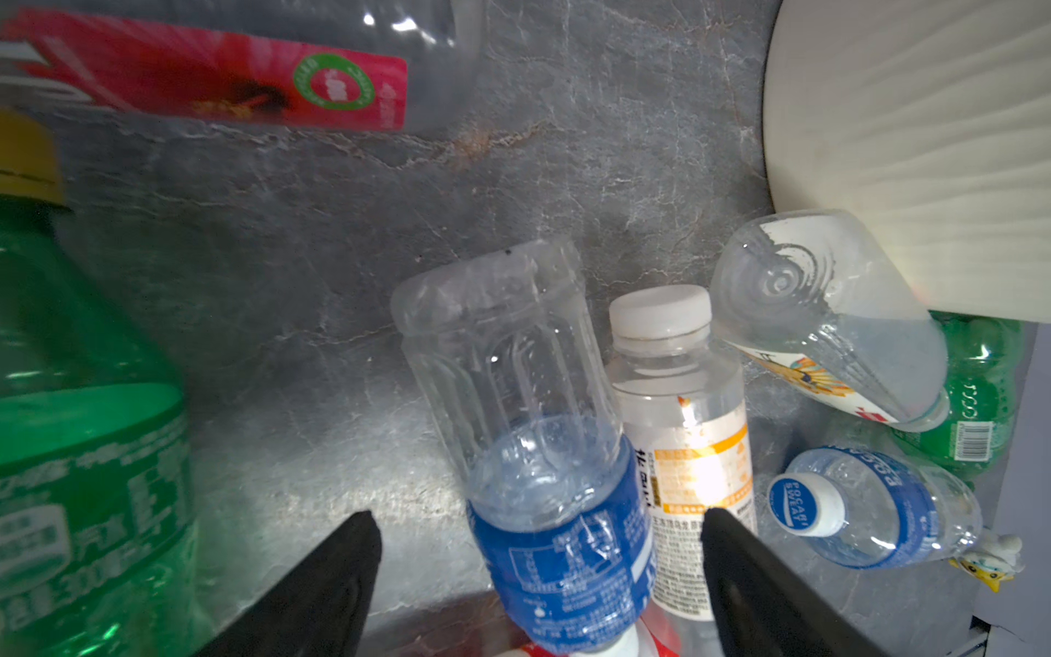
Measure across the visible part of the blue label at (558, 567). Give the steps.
True size: about 5.4 cm
Edges: (494, 586), (652, 542)
Size in pixels = sqrt((652 - 494)^2 + (586 - 542)^2) = 164 px
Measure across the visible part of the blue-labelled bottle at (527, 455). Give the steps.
True size: about 5.2 cm
Edges: (458, 475), (621, 429)
Size in pixels = sqrt((621 - 458)^2 + (475 - 429)^2) = 169 px
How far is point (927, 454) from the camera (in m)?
0.275
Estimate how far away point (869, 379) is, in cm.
17.1
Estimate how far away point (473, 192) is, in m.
0.148
